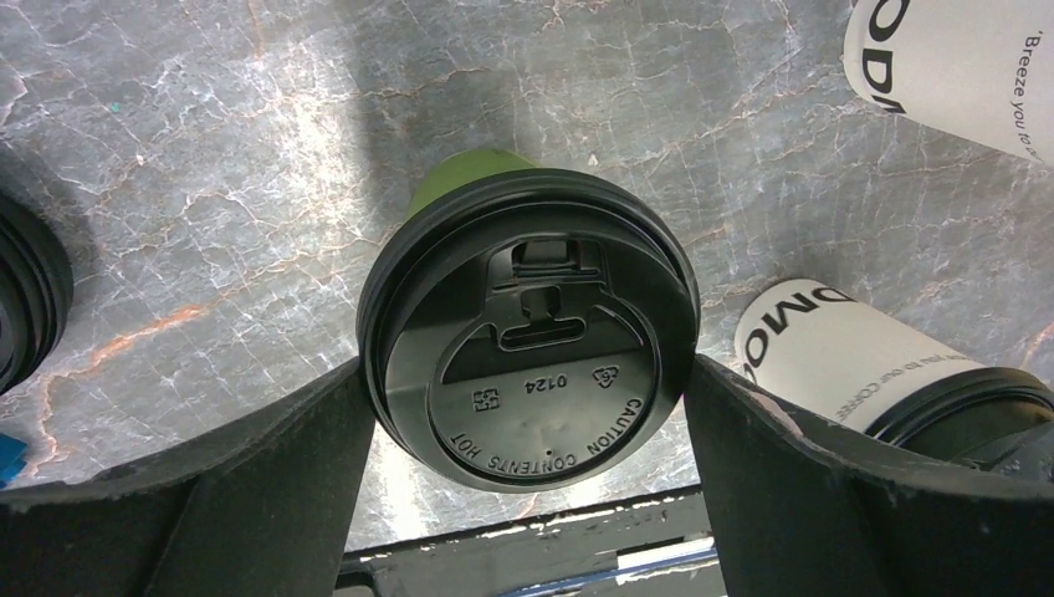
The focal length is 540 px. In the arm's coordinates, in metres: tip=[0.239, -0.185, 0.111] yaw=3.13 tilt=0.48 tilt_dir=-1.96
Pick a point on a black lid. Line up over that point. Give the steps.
Black lid: at (528, 307)
Spot straight below the gripper: (528, 367)
Gap right in the picture ≈ -0.003 m
Gap up in the picture ≈ 0.028 m
Picture right, in the arm's axes = (cos(yaw), sin(yaw)) = (cos(3.13), sin(3.13)) = (-1.000, 0.012)
Picture up, in the arm's axes = (-sin(yaw), cos(yaw)) = (-0.012, -1.000)
Move = gap right · picture right + gap up · picture up = -0.003 · (-1.000, 0.012) + 0.028 · (-0.012, -1.000) = (0.003, -0.028) m
Target = tip + move = (0.239, -0.185) + (0.003, -0.028) = (0.242, -0.213) m
Distance to move = √(0.003² + (-0.028)²) = 0.028 m
Lined up before moving (within 0.02 m)? 0.028 ≥ 0.02, so no
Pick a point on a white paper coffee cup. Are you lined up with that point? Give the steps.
White paper coffee cup: at (950, 59)
Spot straight below the gripper: (528, 367)
Gap right in the picture ≈ 0.150 m
Gap up in the picture ≈ 0.078 m
Picture right, in the arm's axes = (cos(yaw), sin(yaw)) = (cos(3.13), sin(3.13)) = (-1.000, 0.012)
Picture up, in the arm's axes = (-sin(yaw), cos(yaw)) = (-0.012, -1.000)
Move = gap right · picture right + gap up · picture up = 0.150 · (-1.000, 0.012) + 0.078 · (-0.012, -1.000) = (-0.151, -0.076) m
Target = tip + move = (0.239, -0.185) + (-0.151, -0.076) = (0.088, -0.261) m
Distance to move = √((-0.151)² + (-0.076)²) = 0.169 m
Lined up (within 0.02 m)? 0.169 ≥ 0.02, so no
